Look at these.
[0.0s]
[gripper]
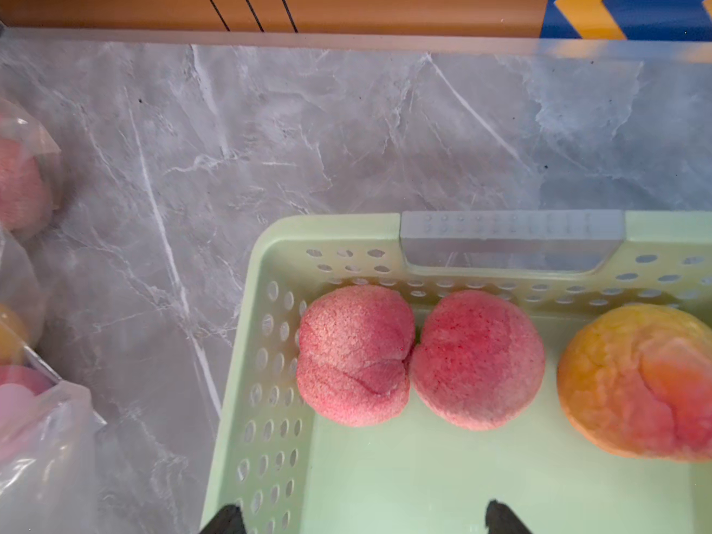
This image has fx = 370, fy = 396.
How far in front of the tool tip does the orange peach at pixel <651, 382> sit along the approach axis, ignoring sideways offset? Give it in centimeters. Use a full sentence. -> Depth-wise, along the approach, the orange peach at pixel <651, 382> lies in front of the fingers by 4.7cm.
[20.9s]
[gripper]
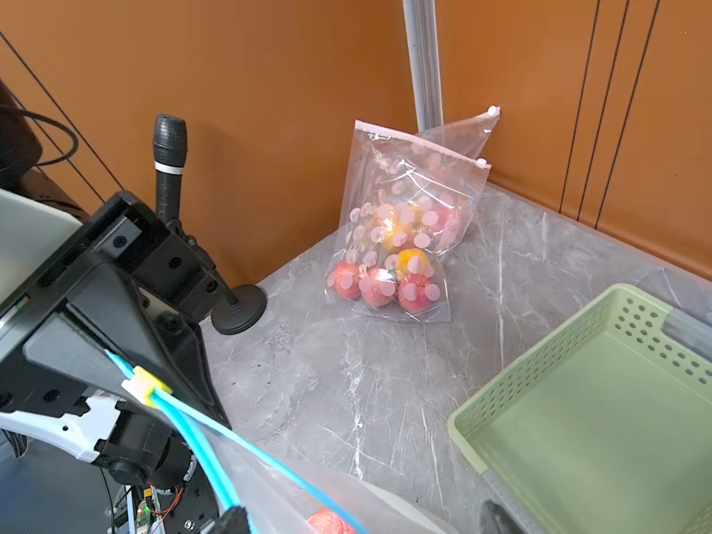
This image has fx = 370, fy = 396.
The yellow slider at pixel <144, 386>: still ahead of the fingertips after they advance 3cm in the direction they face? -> Yes.
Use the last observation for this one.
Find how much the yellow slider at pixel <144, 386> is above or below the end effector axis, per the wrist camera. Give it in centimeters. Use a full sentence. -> Viewed through the wrist-mounted camera, the yellow slider at pixel <144, 386> is displaced vertically from the gripper's boresight by 0.7cm up.
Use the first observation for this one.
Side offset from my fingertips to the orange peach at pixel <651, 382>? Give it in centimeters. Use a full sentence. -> Compared with the fingertips, the orange peach at pixel <651, 382> sits off to the side by 10.4cm to the right.
